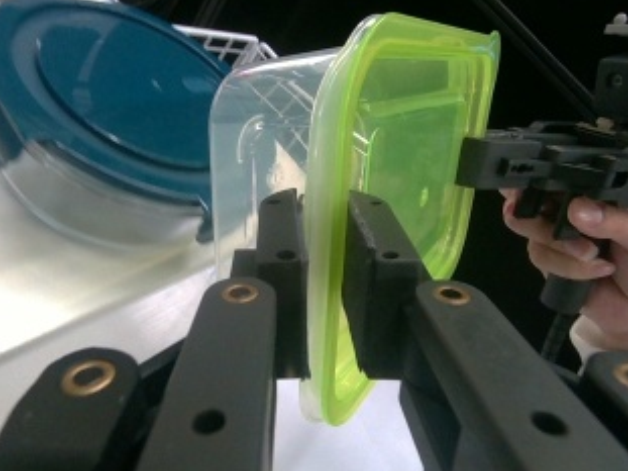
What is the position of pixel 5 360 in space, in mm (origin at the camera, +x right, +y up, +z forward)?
(-126, -51, 170)

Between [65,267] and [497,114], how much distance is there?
108.7cm

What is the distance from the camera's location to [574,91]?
0.97m

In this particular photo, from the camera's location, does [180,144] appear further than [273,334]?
Yes

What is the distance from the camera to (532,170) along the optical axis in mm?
217

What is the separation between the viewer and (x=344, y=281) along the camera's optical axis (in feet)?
0.34

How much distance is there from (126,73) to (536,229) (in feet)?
0.81

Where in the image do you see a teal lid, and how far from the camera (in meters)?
(106,108), 0.191 meters

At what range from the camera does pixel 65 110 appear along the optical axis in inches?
6.96

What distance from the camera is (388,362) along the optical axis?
8.9 cm

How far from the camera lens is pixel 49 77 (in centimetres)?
18.0

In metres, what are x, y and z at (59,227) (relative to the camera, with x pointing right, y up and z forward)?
(-0.125, 0.004, 0.208)

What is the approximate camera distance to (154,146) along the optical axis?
0.636 ft

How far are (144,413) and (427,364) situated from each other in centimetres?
4.6

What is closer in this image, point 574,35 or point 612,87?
point 612,87

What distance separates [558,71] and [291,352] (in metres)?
1.11

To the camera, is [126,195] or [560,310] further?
[560,310]

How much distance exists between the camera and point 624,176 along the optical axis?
0.21 meters
